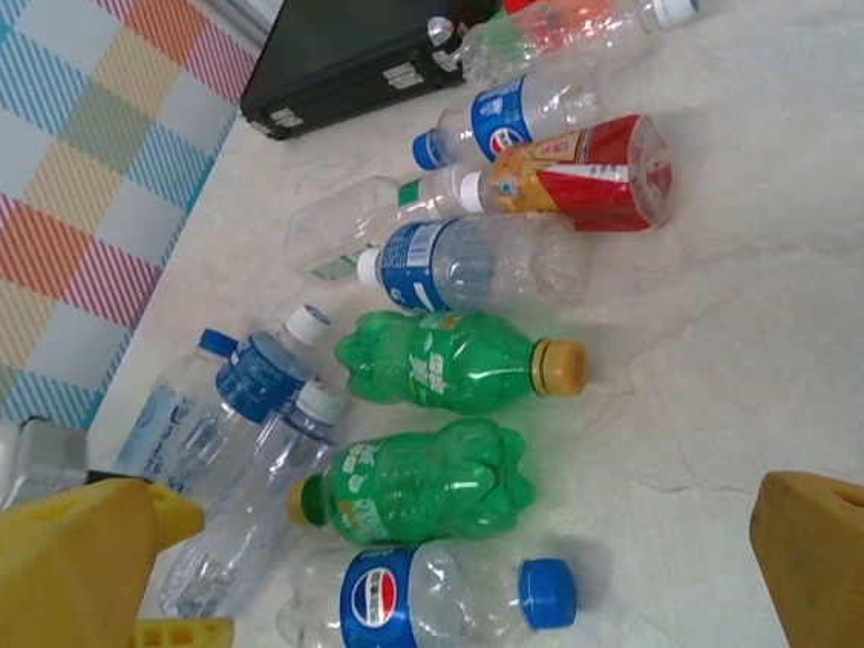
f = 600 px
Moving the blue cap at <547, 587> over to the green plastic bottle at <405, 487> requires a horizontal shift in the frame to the left.
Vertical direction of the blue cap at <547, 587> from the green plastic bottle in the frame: down
